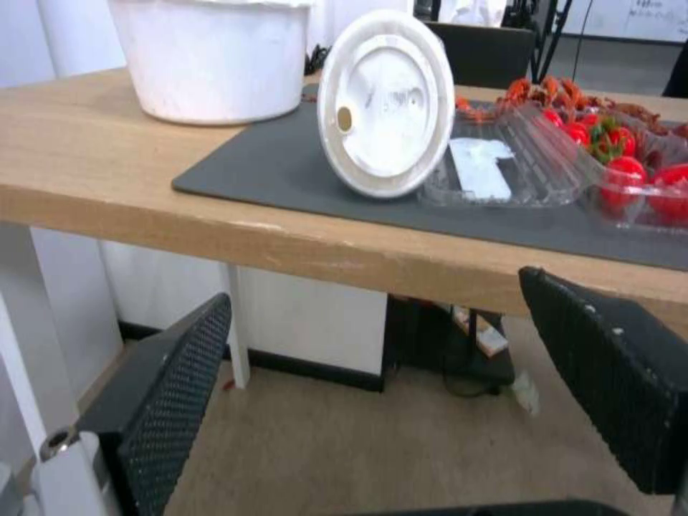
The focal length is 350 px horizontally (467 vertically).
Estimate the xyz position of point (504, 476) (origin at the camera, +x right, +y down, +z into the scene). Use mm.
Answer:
(432, 429, 932)

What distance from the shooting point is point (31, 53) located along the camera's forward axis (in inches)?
31.77

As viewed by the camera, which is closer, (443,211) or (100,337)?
(443,211)

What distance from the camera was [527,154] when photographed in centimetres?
29.4

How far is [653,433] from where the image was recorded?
70 mm

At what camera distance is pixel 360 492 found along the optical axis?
877 mm

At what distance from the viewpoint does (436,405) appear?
1.079 m

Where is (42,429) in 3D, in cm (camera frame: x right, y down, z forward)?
(-43.9, 18.2, 50.7)

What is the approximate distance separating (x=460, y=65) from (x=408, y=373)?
2.463 ft

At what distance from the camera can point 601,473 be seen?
3.181 feet

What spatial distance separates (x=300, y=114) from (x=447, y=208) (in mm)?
243

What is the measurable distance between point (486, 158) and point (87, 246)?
111.2 centimetres

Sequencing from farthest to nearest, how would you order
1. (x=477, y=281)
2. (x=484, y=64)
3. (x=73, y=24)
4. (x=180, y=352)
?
(x=73, y=24) → (x=484, y=64) → (x=477, y=281) → (x=180, y=352)

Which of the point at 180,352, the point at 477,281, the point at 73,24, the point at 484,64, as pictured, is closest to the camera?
the point at 180,352

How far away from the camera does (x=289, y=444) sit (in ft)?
3.124

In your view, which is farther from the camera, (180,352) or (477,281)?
(477,281)

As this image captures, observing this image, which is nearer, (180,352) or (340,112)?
(180,352)

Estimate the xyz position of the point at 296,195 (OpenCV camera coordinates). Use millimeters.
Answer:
(-33, -36, 250)

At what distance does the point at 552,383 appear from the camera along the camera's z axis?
1.195m

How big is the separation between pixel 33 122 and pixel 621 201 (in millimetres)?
531

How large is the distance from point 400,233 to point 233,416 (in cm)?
91.9

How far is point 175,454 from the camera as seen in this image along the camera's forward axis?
88mm

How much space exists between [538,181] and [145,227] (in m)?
0.280
